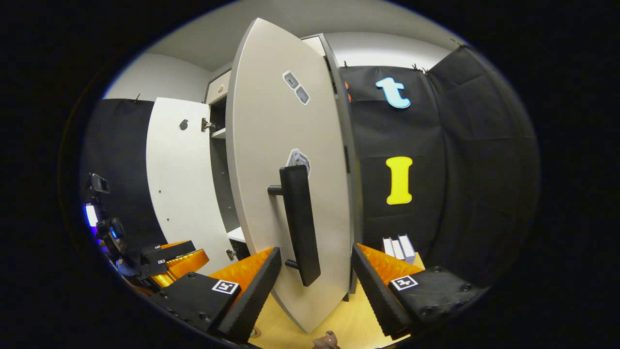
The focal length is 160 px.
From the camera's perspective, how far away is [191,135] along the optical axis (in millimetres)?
397

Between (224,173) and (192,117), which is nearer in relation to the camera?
(192,117)

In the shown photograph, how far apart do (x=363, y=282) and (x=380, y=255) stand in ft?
0.10

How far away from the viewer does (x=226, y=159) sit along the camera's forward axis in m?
0.57

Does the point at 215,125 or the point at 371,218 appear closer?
the point at 215,125

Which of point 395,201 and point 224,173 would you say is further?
point 395,201

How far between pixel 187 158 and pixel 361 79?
1023mm

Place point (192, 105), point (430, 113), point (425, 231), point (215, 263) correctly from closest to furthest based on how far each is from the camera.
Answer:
point (192, 105) < point (215, 263) < point (430, 113) < point (425, 231)

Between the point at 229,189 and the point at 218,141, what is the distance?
0.744ft

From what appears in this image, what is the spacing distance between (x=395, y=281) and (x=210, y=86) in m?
0.79

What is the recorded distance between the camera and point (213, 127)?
19.31 inches

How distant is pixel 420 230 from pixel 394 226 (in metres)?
0.20

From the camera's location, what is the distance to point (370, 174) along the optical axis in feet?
2.64

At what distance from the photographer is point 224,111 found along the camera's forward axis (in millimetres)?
535

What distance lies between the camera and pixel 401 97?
678 millimetres

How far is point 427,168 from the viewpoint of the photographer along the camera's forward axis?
0.69 m

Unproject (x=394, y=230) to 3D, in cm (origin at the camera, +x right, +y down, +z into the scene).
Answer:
(51.0, 35.8, 79.3)

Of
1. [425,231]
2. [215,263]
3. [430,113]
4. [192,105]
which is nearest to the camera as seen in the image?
[192,105]

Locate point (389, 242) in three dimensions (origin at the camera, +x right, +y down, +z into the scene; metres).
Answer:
(0.310, 0.285, 0.502)

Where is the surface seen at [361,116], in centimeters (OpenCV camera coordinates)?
(29.0, -40.3, 78.1)

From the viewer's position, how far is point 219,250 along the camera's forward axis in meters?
0.46

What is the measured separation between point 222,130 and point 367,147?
71.1 cm

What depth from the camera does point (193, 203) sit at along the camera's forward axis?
400 mm
